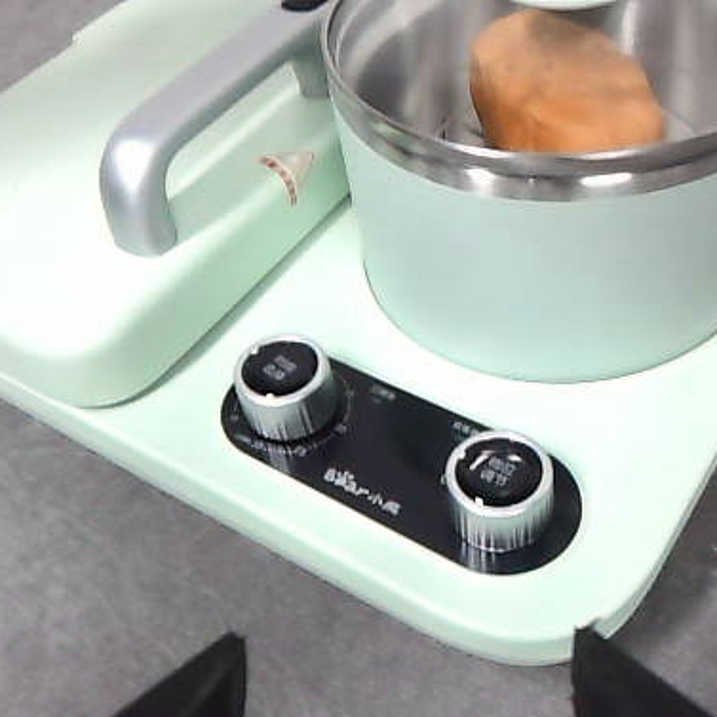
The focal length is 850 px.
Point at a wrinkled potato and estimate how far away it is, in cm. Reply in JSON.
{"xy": [554, 86], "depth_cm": 27.0}
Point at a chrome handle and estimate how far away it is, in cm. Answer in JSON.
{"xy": [141, 151], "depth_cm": 29.5}
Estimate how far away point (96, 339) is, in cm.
29.7
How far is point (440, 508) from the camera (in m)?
0.276
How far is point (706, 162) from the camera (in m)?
0.240
